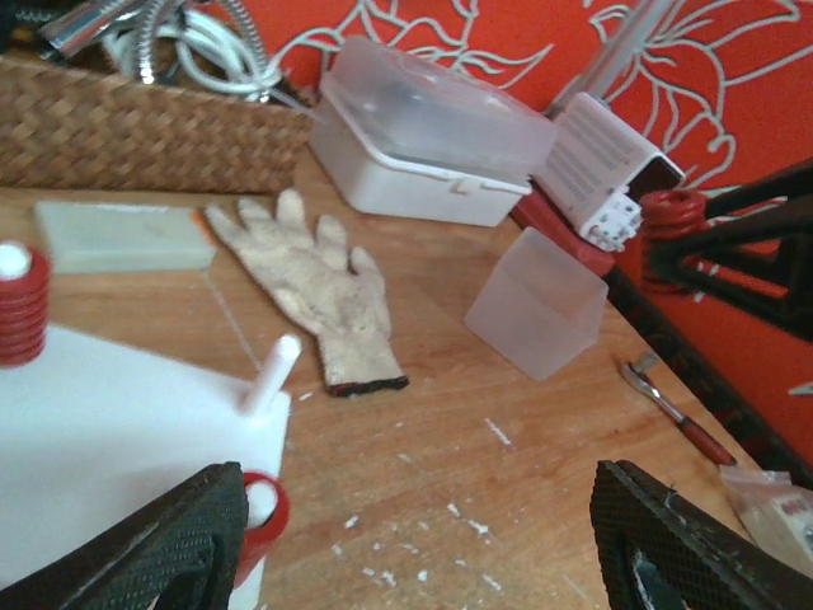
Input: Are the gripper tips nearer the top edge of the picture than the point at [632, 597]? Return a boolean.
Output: true
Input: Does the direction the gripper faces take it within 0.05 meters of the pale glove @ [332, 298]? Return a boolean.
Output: false
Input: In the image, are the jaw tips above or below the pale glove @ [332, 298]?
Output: below
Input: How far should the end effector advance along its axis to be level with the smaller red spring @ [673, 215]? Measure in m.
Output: 0.159 meters
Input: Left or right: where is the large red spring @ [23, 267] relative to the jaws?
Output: left
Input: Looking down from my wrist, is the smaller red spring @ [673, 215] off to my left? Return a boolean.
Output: false
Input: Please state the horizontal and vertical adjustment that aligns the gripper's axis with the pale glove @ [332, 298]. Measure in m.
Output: 0.068 meters left and 0.085 meters down
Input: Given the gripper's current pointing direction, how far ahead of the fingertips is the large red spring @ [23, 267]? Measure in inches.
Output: 4.6 inches
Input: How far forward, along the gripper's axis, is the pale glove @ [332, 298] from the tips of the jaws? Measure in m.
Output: 0.277 meters
